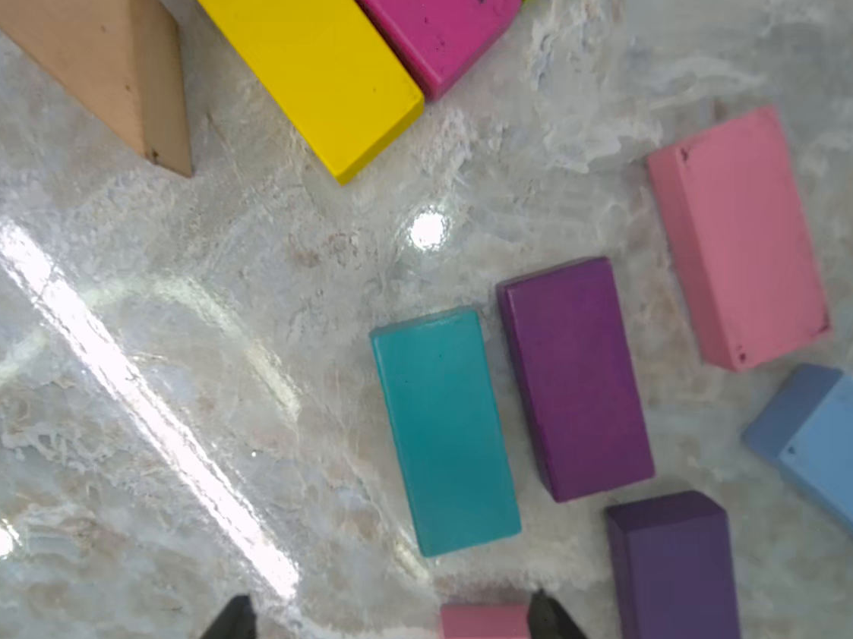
Question: need width of the matte teal rectangular block at (429, 352)
Use inches. Reply in plain English.
Answer: Maybe 1.2 inches.

Question: Estimate the actual length of the matte teal rectangular block at (429, 352). Use inches. Reply in plain English.
Answer: I'd put the matte teal rectangular block at (429, 352) at 2.5 inches.

Question: How long is the pink block at (723, 181) at its longest point? Use inches. Reply in plain English.
Answer: It's about 2.4 inches long.

